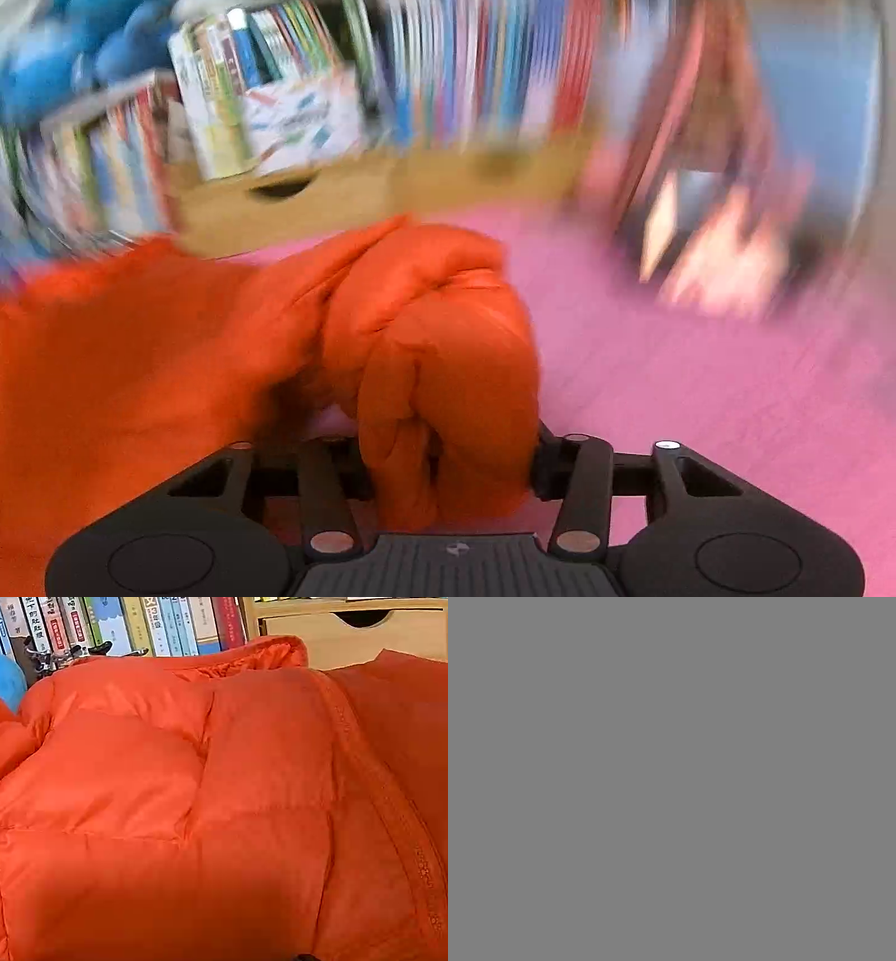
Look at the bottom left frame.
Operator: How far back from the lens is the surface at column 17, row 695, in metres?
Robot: 0.360
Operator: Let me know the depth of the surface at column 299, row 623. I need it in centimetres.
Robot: 43.6
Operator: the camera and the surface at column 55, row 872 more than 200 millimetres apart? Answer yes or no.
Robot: No.
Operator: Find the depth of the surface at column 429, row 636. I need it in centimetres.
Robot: 47.0
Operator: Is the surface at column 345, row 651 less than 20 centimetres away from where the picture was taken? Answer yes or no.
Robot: No.
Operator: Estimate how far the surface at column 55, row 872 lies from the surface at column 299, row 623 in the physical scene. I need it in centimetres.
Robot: 37.9
